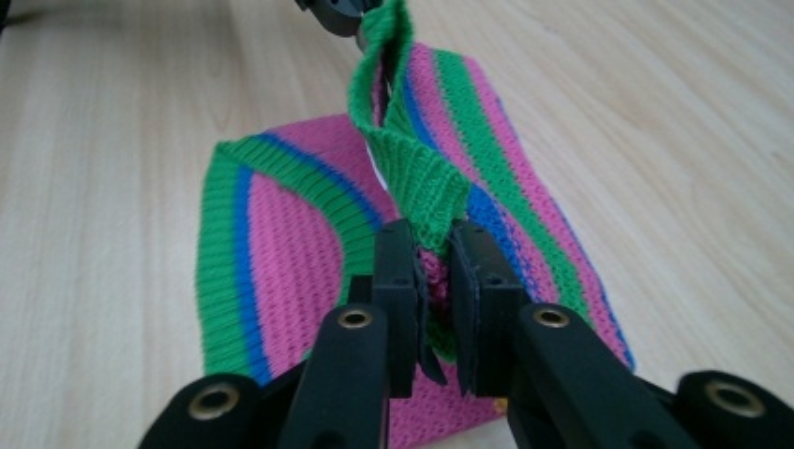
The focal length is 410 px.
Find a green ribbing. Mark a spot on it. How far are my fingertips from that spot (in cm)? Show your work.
Where the fingertips would meet: at (428, 247), depth ≈ 11.2 cm
Green ribbing: at (223, 350), depth ≈ 16.2 cm
Forward = object depth − fingertip depth = 16.2 − 11.2 = 5.0 cm
Right of the fingertips ≈ -7.8 cm
Down from the fingertips ≈ 4.4 cm
Total distance = √(forward² + right² + down²) = √(5.0² + (-7.8)² + 4.4²) = 10.3 cm
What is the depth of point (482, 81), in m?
0.25
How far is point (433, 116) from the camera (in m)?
0.23
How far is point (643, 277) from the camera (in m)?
0.19
